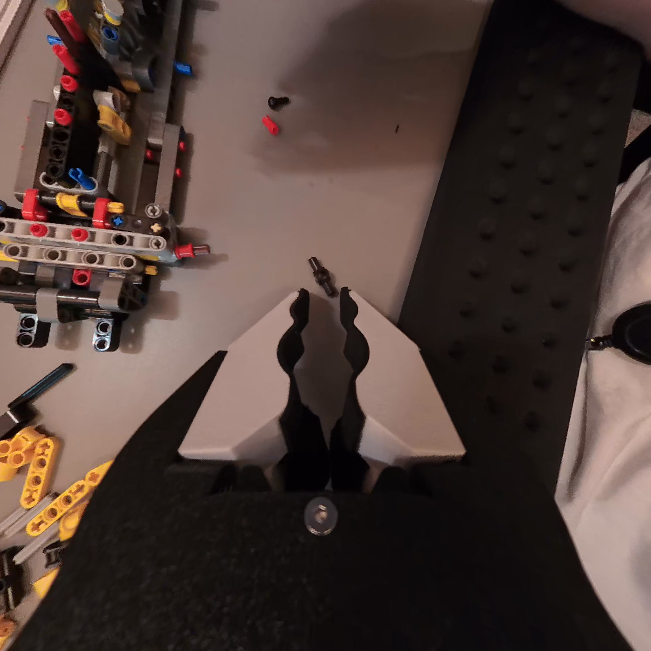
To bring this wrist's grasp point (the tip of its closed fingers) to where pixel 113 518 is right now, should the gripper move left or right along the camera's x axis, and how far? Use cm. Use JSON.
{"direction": "left", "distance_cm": 4.1}

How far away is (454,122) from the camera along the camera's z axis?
0.17 meters

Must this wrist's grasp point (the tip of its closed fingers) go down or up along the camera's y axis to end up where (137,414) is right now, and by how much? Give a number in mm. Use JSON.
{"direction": "down", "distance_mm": 60}

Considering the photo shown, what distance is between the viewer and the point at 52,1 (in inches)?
4.80

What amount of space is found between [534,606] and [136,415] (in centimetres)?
16.2

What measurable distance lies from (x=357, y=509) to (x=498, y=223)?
0.508ft

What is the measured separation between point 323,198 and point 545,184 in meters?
0.12

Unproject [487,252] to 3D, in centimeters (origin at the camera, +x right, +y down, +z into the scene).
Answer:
(8.4, -3.8, 14.3)

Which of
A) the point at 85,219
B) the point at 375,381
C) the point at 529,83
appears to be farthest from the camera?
the point at 529,83

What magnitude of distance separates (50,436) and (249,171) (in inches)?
6.81

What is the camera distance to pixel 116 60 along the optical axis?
0.461 feet

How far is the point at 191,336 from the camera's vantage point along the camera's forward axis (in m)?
0.15

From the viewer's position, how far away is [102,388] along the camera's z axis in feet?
0.46

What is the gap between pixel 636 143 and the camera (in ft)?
0.82

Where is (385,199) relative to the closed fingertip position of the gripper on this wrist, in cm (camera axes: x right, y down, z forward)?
(3.6, -6.1, 1.1)

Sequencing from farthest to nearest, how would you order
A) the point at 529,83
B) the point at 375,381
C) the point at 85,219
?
the point at 529,83 → the point at 85,219 → the point at 375,381

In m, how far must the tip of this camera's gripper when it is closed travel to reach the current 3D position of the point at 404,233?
0.06

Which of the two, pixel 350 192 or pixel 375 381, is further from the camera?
pixel 350 192

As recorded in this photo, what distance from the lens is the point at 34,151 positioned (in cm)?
13.8

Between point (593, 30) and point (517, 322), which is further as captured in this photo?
point (593, 30)

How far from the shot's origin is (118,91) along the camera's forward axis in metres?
0.14

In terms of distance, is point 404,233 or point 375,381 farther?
point 404,233

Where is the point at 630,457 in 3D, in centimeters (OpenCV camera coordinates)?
(16.0, 6.9, 14.3)

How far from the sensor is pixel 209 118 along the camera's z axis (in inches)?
6.28

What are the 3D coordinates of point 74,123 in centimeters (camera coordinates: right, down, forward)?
(-11.0, -8.8, 11.9)

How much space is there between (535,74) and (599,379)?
0.581 ft

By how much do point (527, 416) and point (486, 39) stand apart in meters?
0.23
